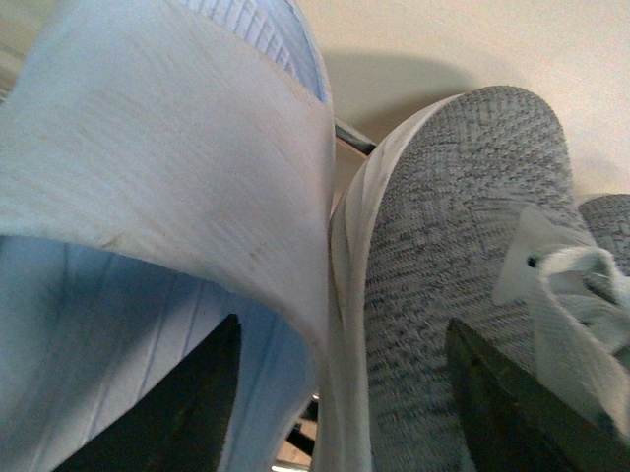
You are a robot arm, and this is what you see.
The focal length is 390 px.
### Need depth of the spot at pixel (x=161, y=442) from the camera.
2.4 inches.

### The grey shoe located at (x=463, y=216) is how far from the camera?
4.8 inches.

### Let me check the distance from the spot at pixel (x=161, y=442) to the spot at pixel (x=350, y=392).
2.5 inches.

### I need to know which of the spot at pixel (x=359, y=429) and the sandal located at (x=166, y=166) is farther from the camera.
The spot at pixel (x=359, y=429).

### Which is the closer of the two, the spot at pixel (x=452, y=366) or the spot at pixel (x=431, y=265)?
The spot at pixel (x=452, y=366).

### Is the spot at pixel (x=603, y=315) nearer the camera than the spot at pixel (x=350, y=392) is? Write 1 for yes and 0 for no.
1

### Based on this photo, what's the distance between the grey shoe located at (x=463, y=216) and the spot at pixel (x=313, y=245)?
2.1 inches.

